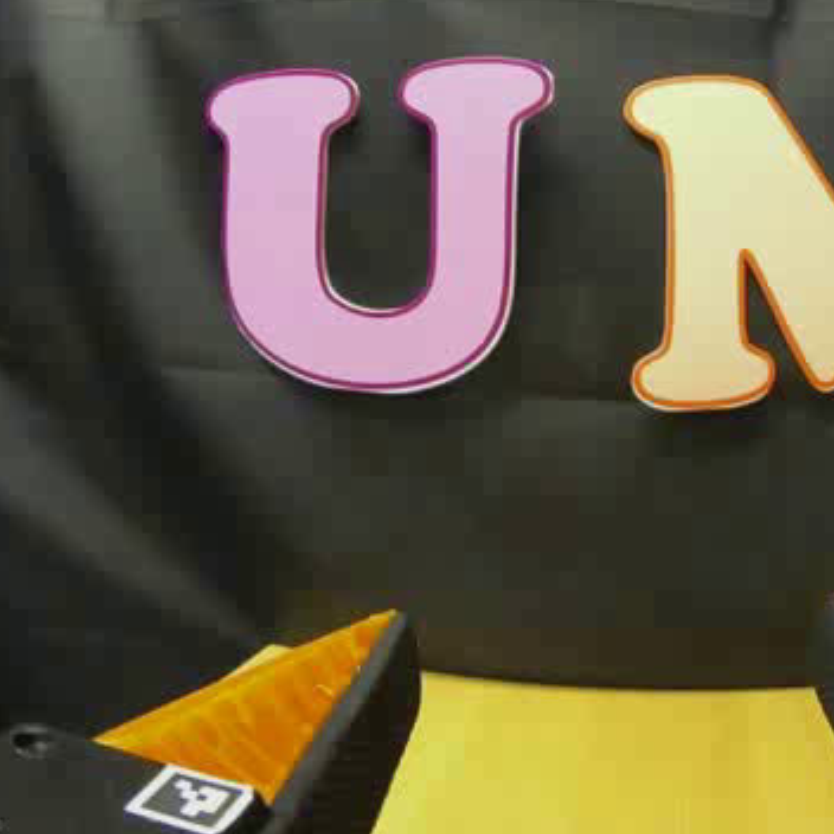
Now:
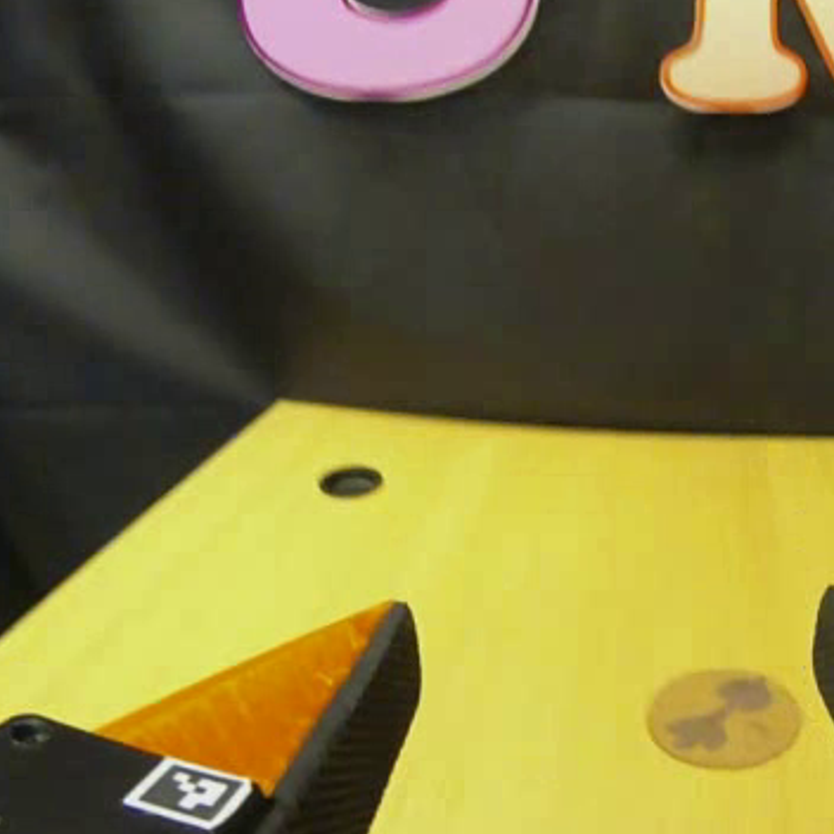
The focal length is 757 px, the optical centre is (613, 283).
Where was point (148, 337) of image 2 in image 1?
[130, 586]
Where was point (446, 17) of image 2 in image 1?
[424, 316]
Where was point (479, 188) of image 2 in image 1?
[460, 473]
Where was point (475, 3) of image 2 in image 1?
[451, 304]
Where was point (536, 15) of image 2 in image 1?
[510, 318]
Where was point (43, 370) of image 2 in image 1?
[24, 600]
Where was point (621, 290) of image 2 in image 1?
[601, 570]
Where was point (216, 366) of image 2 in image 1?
[208, 611]
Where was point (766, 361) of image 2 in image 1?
[746, 630]
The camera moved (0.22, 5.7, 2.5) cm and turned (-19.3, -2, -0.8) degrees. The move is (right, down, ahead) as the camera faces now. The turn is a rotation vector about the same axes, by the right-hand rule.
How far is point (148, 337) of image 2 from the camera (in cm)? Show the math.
Match in image 1: (130, 586)
Lens distortion: too large to triangulate
Depth ≈ 62.9 cm
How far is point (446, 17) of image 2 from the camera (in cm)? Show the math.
Match in image 1: (424, 316)
Lens distortion: too large to triangulate
Depth ≈ 55.9 cm
